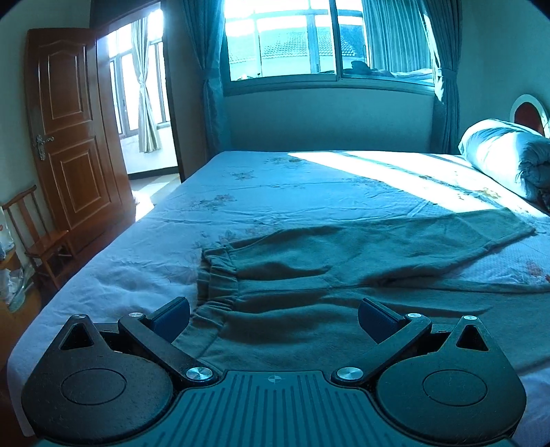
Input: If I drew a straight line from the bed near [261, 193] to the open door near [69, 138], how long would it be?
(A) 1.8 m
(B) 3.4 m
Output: A
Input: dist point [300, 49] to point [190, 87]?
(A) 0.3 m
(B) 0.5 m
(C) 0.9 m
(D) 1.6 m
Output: C
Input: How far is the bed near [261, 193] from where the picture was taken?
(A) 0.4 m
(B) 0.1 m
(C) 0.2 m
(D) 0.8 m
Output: D
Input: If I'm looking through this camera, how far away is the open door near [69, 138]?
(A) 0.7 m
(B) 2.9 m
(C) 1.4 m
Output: C
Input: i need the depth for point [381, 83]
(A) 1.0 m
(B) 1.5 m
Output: B
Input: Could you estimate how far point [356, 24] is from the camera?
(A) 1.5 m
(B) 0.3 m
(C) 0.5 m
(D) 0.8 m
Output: A
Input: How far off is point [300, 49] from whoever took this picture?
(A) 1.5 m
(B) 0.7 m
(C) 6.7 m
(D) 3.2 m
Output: A
